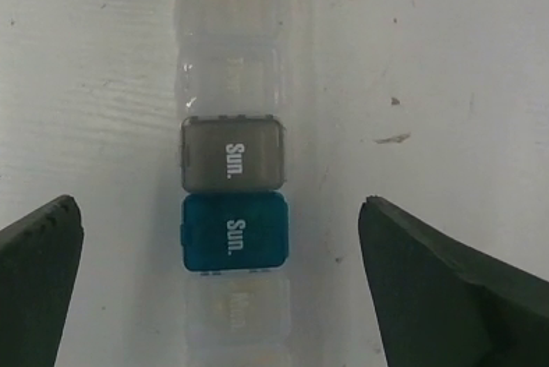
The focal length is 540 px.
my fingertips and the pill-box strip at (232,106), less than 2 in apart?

no

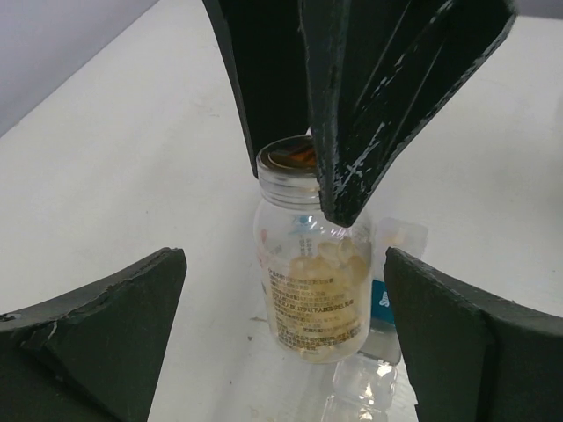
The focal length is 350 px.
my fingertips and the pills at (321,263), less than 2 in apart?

yes

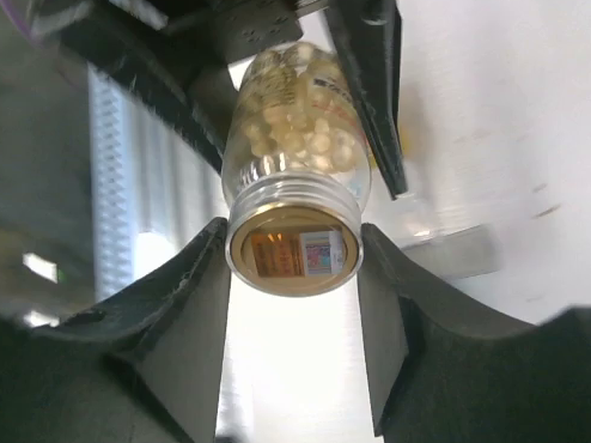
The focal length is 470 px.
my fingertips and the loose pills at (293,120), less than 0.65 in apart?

no

